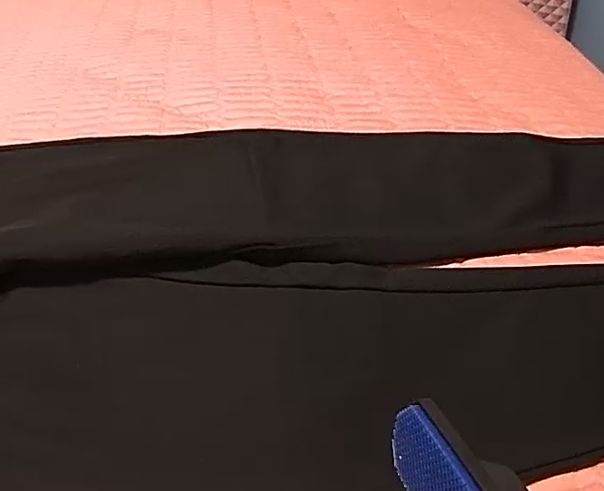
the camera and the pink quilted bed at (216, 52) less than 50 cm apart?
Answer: no
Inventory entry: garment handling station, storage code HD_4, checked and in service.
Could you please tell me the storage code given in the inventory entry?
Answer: The storage code given is HD_4.
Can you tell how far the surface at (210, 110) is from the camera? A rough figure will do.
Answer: 67 cm
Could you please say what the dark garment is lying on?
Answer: A pink quilted bedspread
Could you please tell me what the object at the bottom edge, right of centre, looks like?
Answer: It is a black object with a textured blue pad on its face, possibly a gripper finger.
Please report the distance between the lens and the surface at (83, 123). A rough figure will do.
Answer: 64 cm
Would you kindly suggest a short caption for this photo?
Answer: Black pants laid out on a bed
